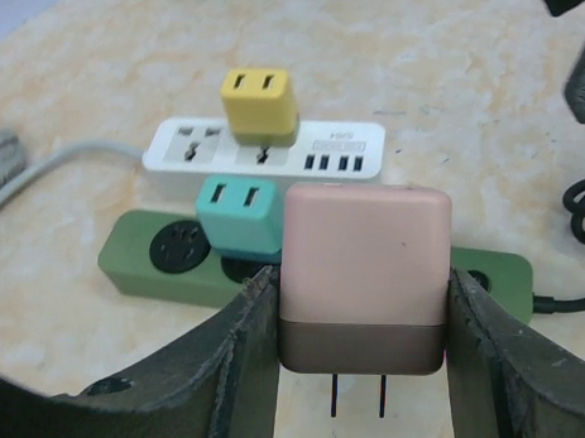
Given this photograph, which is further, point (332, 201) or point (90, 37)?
point (90, 37)

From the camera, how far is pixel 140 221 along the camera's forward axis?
348 mm

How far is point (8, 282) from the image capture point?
0.376 metres

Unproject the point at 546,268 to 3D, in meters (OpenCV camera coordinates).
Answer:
(0.152, 0.030, 0.310)

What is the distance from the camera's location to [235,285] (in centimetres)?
31.0

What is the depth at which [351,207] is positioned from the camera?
0.126 m

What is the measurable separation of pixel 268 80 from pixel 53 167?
0.633ft

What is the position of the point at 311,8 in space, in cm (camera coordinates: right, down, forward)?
(1.8, -19.3, 49.7)

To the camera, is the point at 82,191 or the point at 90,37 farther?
the point at 90,37

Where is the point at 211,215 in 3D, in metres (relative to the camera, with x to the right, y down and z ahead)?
(-0.039, -0.002, 0.282)

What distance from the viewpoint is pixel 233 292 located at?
31.2cm

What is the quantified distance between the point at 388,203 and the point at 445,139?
0.275 meters

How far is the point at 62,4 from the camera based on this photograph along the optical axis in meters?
0.567

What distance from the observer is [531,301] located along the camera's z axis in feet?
0.889

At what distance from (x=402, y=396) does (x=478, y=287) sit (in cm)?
17.6

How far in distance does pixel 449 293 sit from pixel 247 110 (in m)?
0.235

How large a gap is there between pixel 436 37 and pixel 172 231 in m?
0.273

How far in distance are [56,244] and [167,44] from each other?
210 mm

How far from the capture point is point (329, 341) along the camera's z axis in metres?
0.128

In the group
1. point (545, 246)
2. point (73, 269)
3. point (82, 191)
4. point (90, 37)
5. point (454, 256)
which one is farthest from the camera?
point (90, 37)

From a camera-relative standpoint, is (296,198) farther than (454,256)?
No

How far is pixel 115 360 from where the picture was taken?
0.329m

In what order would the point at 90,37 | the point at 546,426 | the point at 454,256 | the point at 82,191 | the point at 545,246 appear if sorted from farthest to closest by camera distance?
the point at 90,37 → the point at 82,191 → the point at 545,246 → the point at 454,256 → the point at 546,426
